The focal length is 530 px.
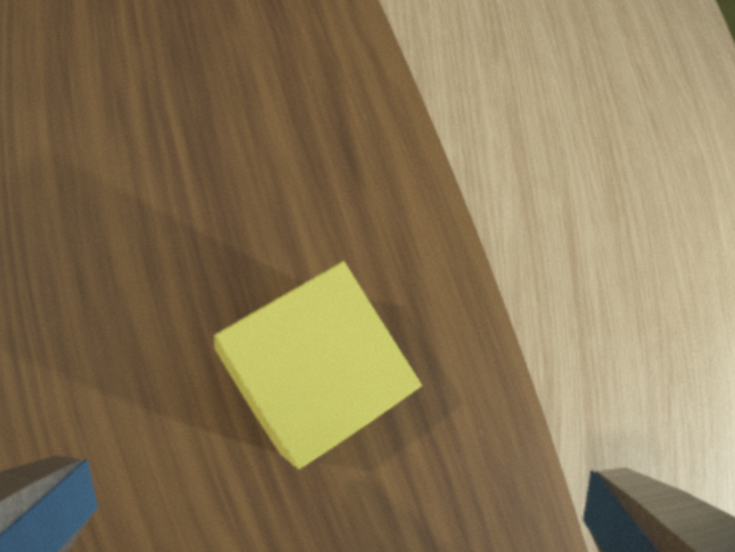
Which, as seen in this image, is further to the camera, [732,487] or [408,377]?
[732,487]

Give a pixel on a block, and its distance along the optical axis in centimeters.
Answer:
(316, 364), 18.7 centimeters

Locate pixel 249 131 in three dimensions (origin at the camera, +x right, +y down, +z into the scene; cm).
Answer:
(-6.1, -7.3, 25.9)

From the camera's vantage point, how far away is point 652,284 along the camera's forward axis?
31.4 centimetres

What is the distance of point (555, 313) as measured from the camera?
287 mm

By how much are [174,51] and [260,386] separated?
0.621ft

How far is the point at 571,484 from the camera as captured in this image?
266 millimetres

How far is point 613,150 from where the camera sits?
331 mm

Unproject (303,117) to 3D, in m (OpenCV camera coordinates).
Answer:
(-0.034, -0.083, 0.269)

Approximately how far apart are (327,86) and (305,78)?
0.043 ft

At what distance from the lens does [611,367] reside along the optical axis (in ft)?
0.952

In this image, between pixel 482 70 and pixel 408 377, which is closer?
pixel 408 377

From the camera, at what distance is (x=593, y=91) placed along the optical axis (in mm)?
340

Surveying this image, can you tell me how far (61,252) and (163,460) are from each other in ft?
0.346

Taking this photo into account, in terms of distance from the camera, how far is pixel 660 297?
0.314 meters

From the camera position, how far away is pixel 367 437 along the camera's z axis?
0.792 feet

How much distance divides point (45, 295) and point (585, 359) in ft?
0.936
